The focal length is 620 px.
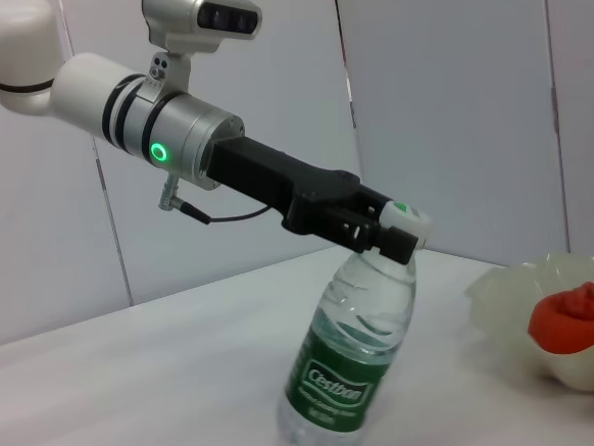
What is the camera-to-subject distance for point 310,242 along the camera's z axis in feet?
3.241

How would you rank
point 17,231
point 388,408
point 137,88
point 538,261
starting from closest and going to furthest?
point 137,88 → point 388,408 → point 538,261 → point 17,231

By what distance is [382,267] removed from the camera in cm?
37.4

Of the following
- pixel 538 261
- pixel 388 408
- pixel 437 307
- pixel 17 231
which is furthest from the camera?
pixel 17 231

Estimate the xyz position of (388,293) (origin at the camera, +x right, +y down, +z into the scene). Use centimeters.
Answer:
(5.5, 4.2, 37.2)

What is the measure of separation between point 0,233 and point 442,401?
0.588m

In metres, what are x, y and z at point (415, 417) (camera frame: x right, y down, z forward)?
(0.088, 0.145, 0.463)

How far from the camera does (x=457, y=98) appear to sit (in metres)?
0.757

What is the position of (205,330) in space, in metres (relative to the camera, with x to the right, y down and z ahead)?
(-0.107, 0.125, 0.724)

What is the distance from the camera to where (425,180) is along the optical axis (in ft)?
2.807

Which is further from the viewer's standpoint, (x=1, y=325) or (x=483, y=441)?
(x=1, y=325)

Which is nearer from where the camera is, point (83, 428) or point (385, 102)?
point (83, 428)

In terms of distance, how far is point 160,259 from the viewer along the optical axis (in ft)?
2.903

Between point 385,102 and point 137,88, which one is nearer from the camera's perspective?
point 137,88

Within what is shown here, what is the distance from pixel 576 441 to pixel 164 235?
61.7cm

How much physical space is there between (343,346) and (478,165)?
45.3 cm

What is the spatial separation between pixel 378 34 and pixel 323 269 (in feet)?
1.117

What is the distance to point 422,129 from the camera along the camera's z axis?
0.831 m

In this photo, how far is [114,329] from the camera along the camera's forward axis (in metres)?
0.783

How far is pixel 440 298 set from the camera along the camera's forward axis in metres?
0.696

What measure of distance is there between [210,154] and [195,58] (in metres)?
0.499

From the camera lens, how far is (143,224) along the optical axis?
34.08 inches

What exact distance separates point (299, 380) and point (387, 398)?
0.133m
